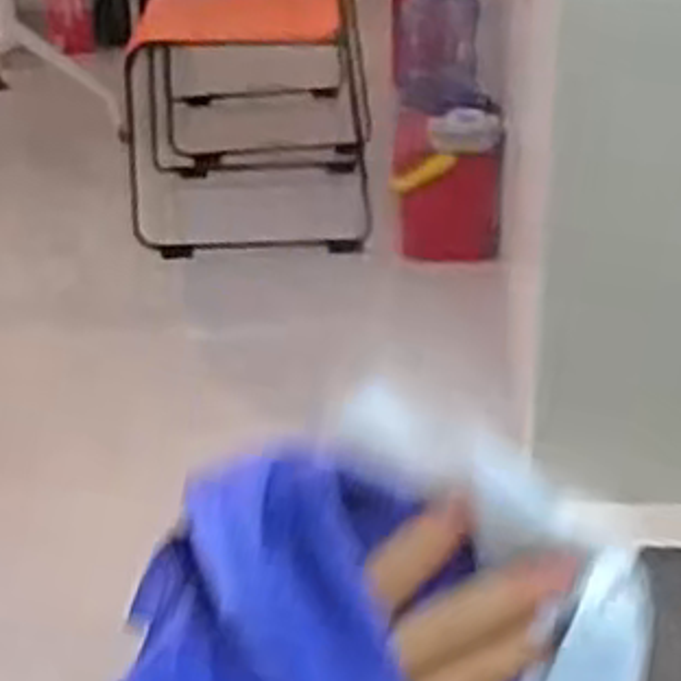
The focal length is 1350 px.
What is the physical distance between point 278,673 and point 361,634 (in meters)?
0.03

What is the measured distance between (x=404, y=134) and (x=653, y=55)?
109.8 cm

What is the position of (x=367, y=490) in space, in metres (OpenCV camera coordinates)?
(0.008, 0.045, 0.406)

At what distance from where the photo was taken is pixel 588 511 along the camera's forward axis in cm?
41.4

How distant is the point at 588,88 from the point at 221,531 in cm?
143.9

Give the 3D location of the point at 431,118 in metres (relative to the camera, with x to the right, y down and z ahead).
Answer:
(0.174, -0.427, 2.638)

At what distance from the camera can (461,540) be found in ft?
1.35

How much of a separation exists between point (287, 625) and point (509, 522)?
7.5 centimetres

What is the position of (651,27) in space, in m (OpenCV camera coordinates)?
(0.373, -0.376, 1.661)

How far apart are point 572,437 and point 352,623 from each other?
4.693ft

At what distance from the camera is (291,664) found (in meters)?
0.40

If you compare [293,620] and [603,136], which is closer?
[293,620]

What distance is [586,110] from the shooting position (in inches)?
69.26

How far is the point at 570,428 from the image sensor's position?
1.81 m

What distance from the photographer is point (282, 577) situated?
0.40 m

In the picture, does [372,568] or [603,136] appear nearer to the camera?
[372,568]

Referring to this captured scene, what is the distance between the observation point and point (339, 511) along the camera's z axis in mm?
404

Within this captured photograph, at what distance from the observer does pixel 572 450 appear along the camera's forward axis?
181.6 centimetres

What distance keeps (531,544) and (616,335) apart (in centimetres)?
137.4

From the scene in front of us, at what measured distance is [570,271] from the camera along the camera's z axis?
179.1cm
